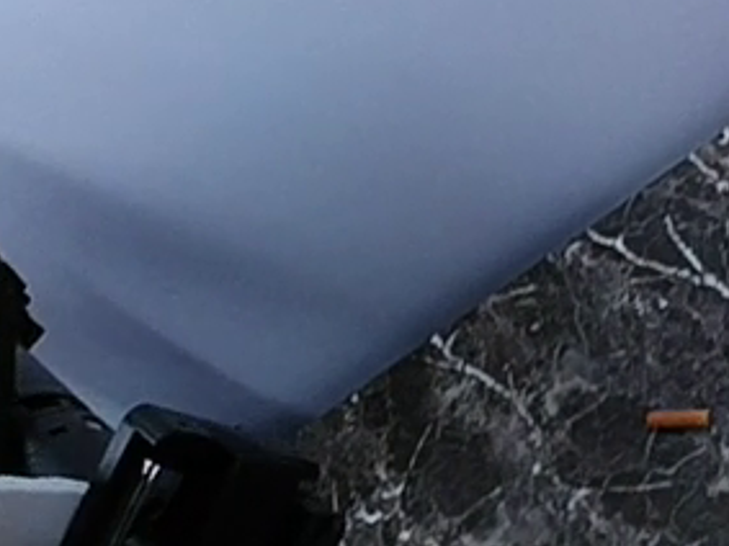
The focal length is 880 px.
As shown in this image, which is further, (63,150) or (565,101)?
(565,101)

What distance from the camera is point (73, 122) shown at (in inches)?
24.36

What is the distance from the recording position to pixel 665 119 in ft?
2.568

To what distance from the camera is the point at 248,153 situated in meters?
0.672

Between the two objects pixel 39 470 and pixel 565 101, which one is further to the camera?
pixel 565 101

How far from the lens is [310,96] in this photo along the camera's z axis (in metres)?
0.670

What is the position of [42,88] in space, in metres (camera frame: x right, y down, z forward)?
(-0.233, -0.134, 0.601)

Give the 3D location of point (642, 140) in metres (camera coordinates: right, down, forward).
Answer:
(0.255, -0.125, 0.782)

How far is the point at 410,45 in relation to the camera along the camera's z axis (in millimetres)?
678

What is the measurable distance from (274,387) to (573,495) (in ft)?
0.993

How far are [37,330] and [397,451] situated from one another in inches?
15.82

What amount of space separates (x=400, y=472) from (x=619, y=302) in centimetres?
21.3

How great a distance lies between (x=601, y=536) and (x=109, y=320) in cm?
41.1

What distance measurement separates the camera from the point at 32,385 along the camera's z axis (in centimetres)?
24.9

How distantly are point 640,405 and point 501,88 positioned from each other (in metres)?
0.290

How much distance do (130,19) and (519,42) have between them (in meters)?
0.312

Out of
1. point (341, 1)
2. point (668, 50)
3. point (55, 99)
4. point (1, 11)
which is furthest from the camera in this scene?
point (668, 50)

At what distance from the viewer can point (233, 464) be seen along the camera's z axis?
196 millimetres

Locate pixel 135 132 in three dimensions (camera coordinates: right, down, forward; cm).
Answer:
(-17.1, -10.5, 63.7)

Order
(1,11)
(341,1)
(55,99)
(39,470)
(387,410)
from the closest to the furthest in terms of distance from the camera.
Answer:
1. (39,470)
2. (1,11)
3. (55,99)
4. (341,1)
5. (387,410)

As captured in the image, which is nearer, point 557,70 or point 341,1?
point 341,1

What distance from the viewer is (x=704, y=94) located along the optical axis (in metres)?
0.787

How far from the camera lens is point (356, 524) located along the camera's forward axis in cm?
63.5
